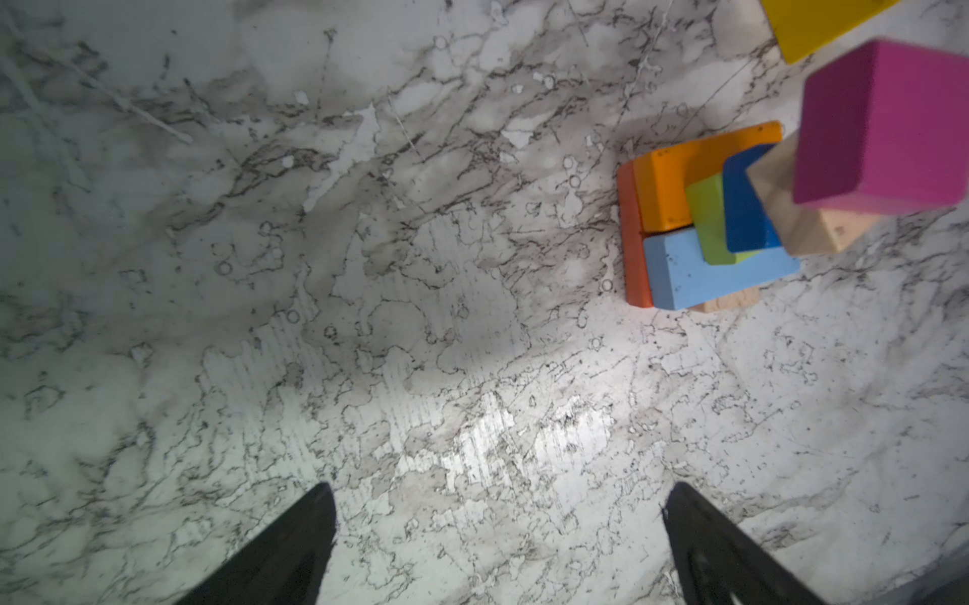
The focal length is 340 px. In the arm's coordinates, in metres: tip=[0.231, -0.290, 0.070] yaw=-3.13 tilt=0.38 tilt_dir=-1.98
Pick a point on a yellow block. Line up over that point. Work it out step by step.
Yellow block: at (809, 23)
Where the gripper would land: (471, 409)
Error right in the picture: about 0.146 m
Error up in the picture: about 0.160 m
Picture right, in the arm's axes = (cos(yaw), sin(yaw)) = (cos(-3.13), sin(-3.13)) = (-1.000, -0.012)
Picture up, in the arm's axes = (-sin(yaw), cos(yaw)) = (0.012, -1.000)
Move = error right * picture right + error up * picture up = 0.146 * (-1.000, -0.012) + 0.160 * (0.012, -1.000) = (-0.144, -0.162) m
Goal = tip + move = (0.231, -0.290) + (-0.144, -0.162) = (0.087, -0.452) m
Distance to move = sqrt((-0.144)^2 + (-0.162)^2) = 0.217 m
Lined up before the move (within 0.02 m)? 0.217 >= 0.02, so no
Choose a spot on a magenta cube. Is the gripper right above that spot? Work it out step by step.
Magenta cube: at (883, 147)
Where the gripper would land: (471, 409)
Error right in the picture: about 0.080 m
Error up in the picture: about 0.085 m
Picture right, in the arm's axes = (cos(yaw), sin(yaw)) = (cos(-3.13), sin(-3.13)) = (-1.000, -0.012)
Picture up, in the arm's axes = (-sin(yaw), cos(yaw)) = (0.012, -1.000)
Move = error right * picture right + error up * picture up = 0.080 * (-1.000, -0.012) + 0.085 * (0.012, -1.000) = (-0.079, -0.086) m
Goal = tip + move = (0.231, -0.290) + (-0.079, -0.086) = (0.152, -0.376) m
Distance to move = sqrt((-0.079)^2 + (-0.086)^2) = 0.117 m
Lined up (within 0.02 m)? 0.117 >= 0.02, so no
